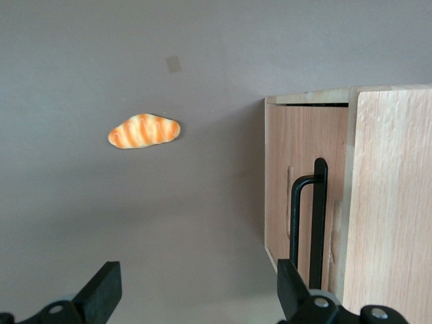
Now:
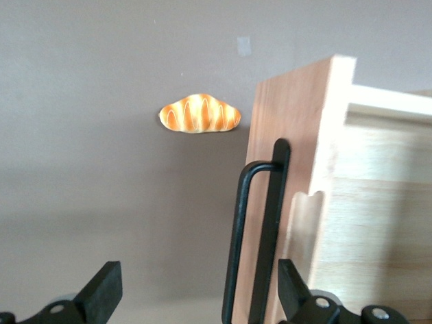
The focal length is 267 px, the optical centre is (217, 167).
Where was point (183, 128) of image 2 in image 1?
[129, 145]
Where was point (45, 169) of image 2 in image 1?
[32, 191]
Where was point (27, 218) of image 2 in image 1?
[27, 230]
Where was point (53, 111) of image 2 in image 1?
[28, 146]
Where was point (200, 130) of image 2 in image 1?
[144, 145]
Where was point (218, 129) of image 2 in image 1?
[160, 141]
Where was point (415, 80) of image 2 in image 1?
[356, 63]
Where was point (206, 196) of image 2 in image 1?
[164, 198]
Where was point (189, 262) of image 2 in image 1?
[160, 255]
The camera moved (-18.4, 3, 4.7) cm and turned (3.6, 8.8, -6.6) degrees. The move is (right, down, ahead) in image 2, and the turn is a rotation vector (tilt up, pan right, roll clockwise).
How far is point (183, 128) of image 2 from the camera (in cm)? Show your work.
Match in image 1: (129, 145)
Lens distortion: small
With the camera's turn undone = (129, 145) rotated by (-3.6, -8.8, 6.6) degrees = (84, 148)
Disparity in x = 84 - 183 = -99 px
Pixels from centre = 84 - 217 = -133 px
Depth = (focal length × move right - pixels from centre × move ahead) / disparity = (267 × (-18.4) - (-133) × 4.7) / (-99) = (-4912.8 - (-625.1)) / (-99) = -4287.7 / (-99) = 43.3 cm
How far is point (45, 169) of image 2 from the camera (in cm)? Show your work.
Match in image 1: (32, 191)
Lens distortion: small
With the camera's turn undone = (32, 191) rotated by (-3.6, -8.8, 6.6) degrees = (-41, 185)
Disparity in x = -41 - 45 = -86 px
Pixels from centre = -41 - 217 = -258 px
Depth = (focal length × move right - pixels from centre × move ahead) / disparity = (267 × (-18.4) - (-258) × 4.7) / (-86) = (-4912.8 - (-1212.6)) / (-86) = -3700.2 / (-86) = 43.0 cm
